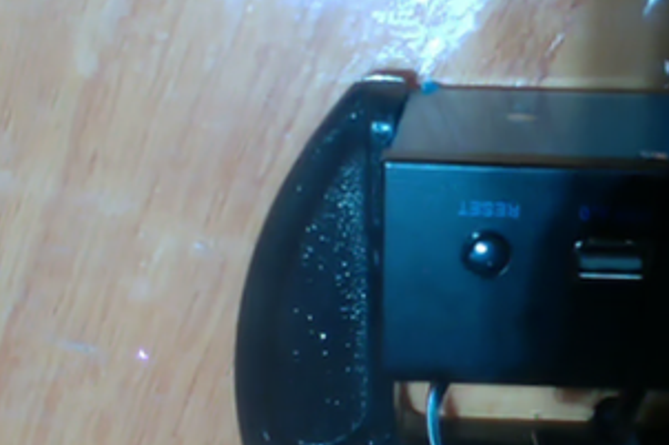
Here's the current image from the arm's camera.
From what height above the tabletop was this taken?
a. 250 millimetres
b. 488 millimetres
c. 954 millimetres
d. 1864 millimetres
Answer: a
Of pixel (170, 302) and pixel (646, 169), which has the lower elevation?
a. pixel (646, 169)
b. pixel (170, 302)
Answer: b
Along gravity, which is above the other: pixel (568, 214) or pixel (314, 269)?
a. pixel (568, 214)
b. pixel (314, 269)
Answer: a
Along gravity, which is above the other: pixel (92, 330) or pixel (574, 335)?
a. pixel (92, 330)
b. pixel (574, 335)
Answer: b
